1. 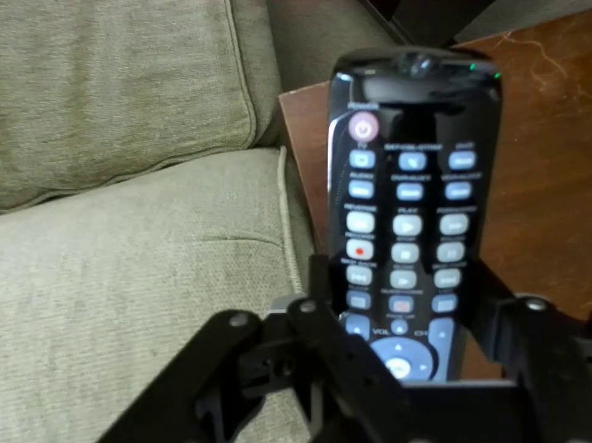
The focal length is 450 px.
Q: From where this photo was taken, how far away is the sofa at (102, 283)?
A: 13.1 inches
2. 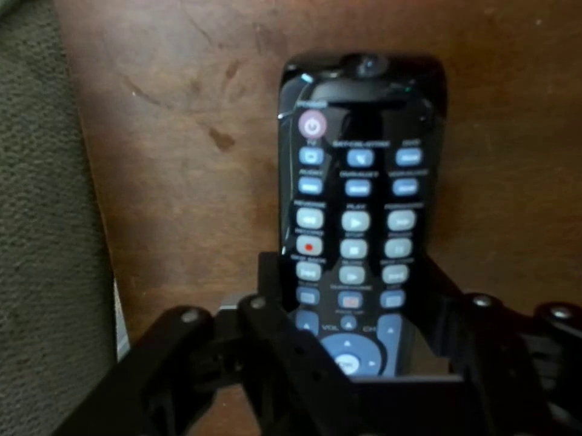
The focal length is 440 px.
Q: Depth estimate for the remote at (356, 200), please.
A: 5.5 inches
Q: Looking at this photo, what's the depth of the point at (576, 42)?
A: 6.7 inches
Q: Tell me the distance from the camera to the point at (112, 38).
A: 6.9 inches
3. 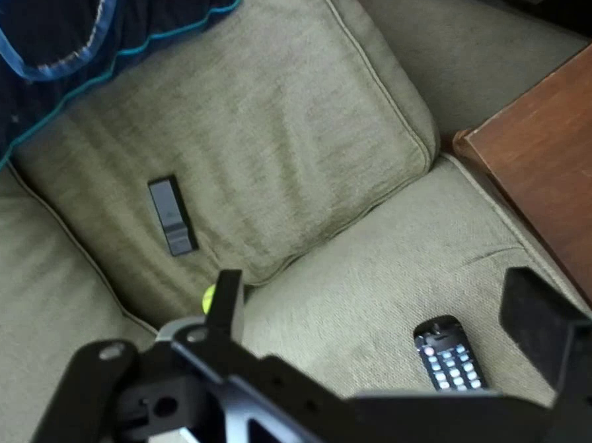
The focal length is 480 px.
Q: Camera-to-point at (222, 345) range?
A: 4.4 inches
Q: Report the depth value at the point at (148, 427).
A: 4.4 inches
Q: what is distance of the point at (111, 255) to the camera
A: 32.0 inches
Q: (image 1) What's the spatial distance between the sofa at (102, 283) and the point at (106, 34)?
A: 13.5 inches
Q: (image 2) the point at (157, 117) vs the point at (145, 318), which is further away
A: the point at (145, 318)
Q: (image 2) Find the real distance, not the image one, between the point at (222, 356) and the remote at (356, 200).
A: 2.4 inches
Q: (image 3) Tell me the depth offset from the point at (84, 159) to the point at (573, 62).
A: -9.1 inches
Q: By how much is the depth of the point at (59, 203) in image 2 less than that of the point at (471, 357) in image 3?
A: 11.4 inches
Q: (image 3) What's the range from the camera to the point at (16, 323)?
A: 24.7 inches
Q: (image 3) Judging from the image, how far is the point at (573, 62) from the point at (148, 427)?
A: 23.7 inches
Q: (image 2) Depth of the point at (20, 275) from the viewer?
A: 6.4 inches
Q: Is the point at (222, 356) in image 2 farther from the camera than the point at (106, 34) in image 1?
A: no
